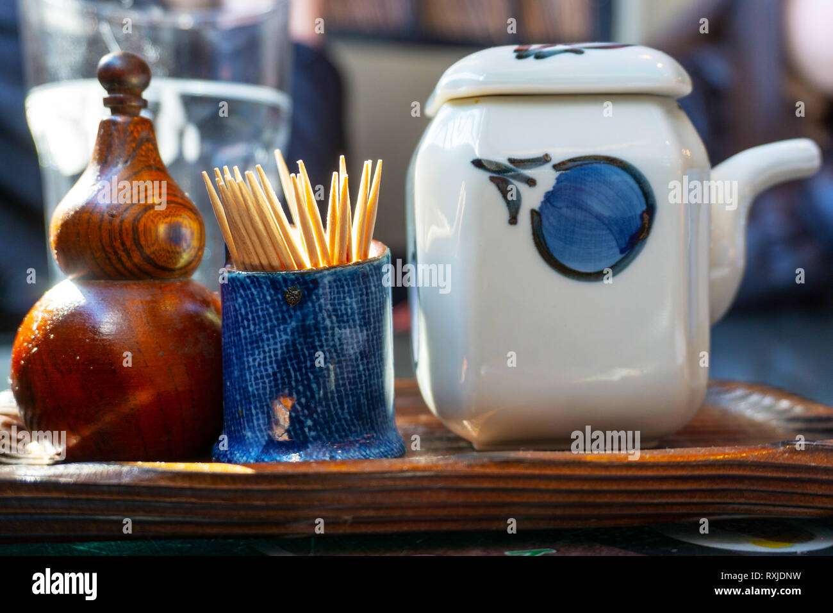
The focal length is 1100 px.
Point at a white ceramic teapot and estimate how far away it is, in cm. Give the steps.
Pixel: (573, 243)
Edge pixels: (533, 447), (613, 47)
Size in the image = sqrt((613 - 533)^2 + (447 - 47)^2) = 408 px
Real size: about 9.5 cm
Distance = focal length * real size / size in the image = 1100 * 9.5 / 408 = 25.6 cm
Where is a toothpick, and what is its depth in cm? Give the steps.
Pixel: (314, 216)
Edge pixels: (300, 159), (327, 265)
Size in the image = sqrt((327 - 300)^2 + (265 - 159)^2) = 109 px
Real size: about 2.5 cm
Distance = focal length * real size / size in the image = 1100 * 2.5 / 109 = 25.2 cm
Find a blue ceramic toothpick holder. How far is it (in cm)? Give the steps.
Pixel: (308, 365)
Edge pixels: (290, 461), (327, 268)
Size in the image = sqrt((327 - 290)^2 + (461 - 268)^2) = 197 px
Real size: about 4.3 cm
Distance = focal length * real size / size in the image = 1100 * 4.3 / 197 = 24.0 cm
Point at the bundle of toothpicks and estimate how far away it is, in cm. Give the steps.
Pixel: (307, 233)
Edge pixels: (214, 214), (374, 221)
Size in the image = sqrt((374 - 214)^2 + (221 - 214)^2) = 160 px
Real size: about 3.6 cm
Distance = focal length * real size / size in the image = 1100 * 3.6 / 160 = 24.8 cm
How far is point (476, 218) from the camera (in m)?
0.25
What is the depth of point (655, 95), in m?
0.26
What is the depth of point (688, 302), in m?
0.26
